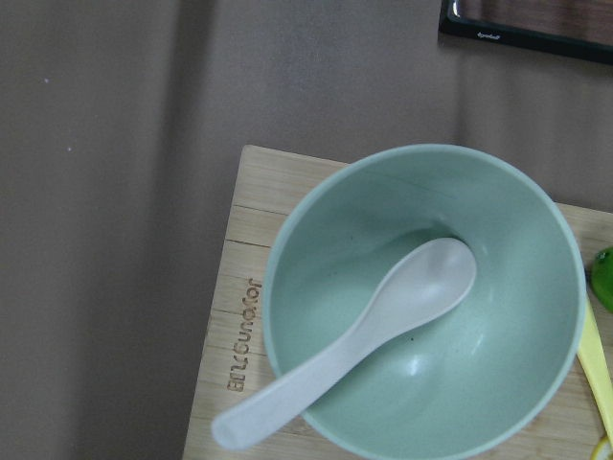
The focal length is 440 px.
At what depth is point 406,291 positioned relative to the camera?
218 mm

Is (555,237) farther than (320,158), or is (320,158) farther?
(320,158)

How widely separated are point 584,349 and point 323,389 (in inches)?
7.90

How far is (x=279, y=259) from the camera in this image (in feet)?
0.579

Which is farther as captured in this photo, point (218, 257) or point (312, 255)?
point (218, 257)

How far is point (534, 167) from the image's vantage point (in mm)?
311

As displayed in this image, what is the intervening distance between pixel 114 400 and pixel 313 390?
17.0 cm

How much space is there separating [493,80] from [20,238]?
0.339 metres

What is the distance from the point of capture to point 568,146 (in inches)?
12.34

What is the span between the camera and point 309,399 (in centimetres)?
17.6

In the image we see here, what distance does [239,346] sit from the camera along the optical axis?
27.7 centimetres

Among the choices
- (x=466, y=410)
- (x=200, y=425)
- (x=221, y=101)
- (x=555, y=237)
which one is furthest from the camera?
(x=221, y=101)

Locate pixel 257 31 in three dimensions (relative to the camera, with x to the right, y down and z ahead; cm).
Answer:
(-3.5, -13.7, 30.8)

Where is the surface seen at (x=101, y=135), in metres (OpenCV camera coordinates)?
(-0.138, -0.062, 0.296)

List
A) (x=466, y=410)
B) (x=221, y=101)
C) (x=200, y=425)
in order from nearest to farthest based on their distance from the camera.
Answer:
(x=466, y=410) → (x=200, y=425) → (x=221, y=101)

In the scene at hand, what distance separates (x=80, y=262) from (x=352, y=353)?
0.647 feet

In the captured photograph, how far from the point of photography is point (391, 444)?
19.5cm

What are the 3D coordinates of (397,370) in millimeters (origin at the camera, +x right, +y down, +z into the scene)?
(46, 73, 229)

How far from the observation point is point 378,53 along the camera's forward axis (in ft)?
1.024

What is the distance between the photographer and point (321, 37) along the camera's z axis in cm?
31.1

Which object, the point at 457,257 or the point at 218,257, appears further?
the point at 218,257

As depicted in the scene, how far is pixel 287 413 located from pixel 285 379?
0.042ft

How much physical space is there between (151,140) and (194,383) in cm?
16.3
